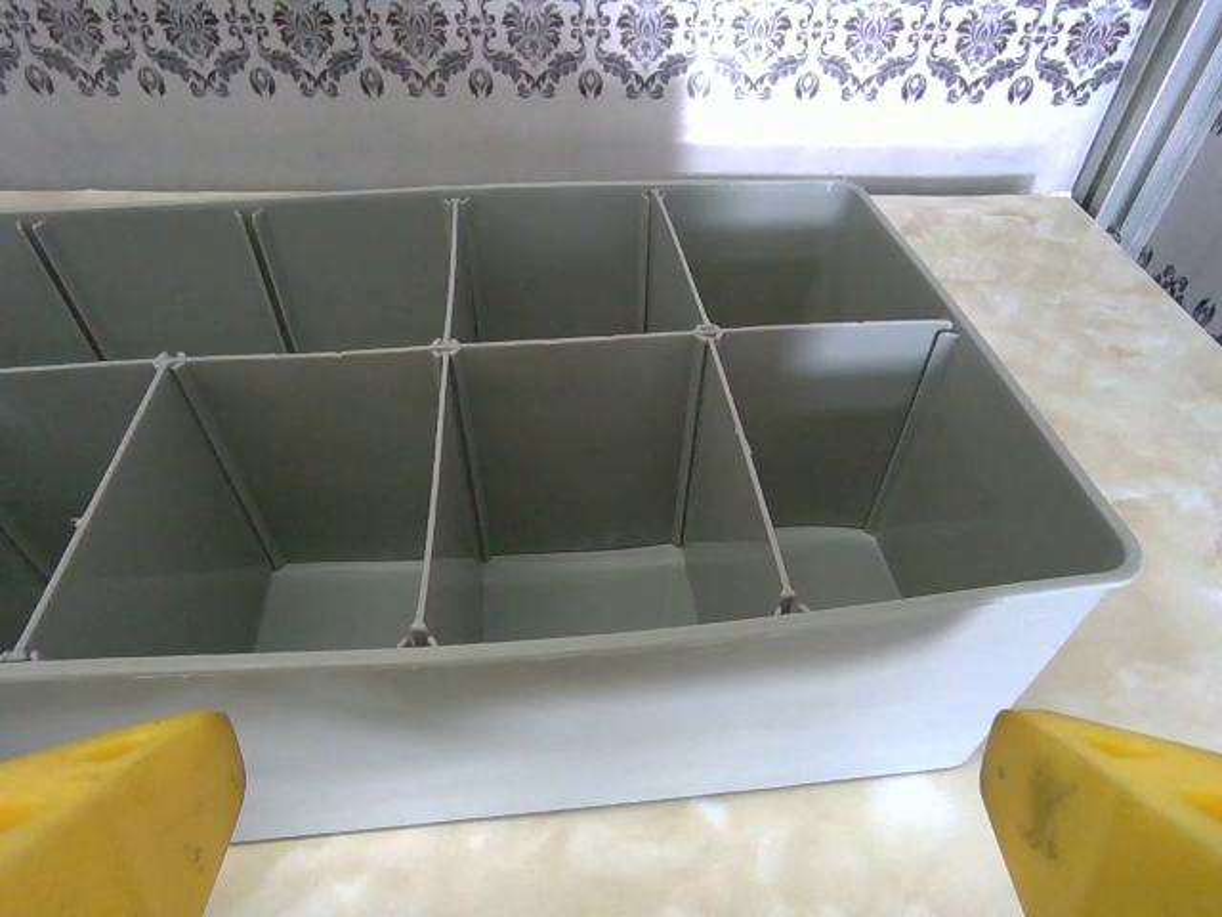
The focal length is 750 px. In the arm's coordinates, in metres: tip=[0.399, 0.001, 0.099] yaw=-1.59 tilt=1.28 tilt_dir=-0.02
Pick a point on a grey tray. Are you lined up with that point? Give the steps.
Grey tray: at (573, 717)
Spot straight below the gripper: below the image
Error right in the image ≈ -0.007 m
Error up in the image ≈ 0.025 m
Image right, in the arm's axes = (cos(yaw), sin(yaw)) = (cos(-1.59), sin(-1.59)) = (-0.019, -1.000)
Image up, in the arm's axes = (-sin(yaw), cos(yaw)) = (1.000, -0.019)
Move = error right × image right + error up × image up = -0.007 × (-0.019, -1.000) + 0.025 × (1.000, -0.019) = (0.025, 0.007) m
Goal = tip + move = (0.399, 0.001) + (0.025, 0.007) = (0.424, 0.008) m
Distance to move = √(0.025² + 0.007²) = 0.026 m
Lined up (within 0.02 m)? 0.026 ≥ 0.02, so no
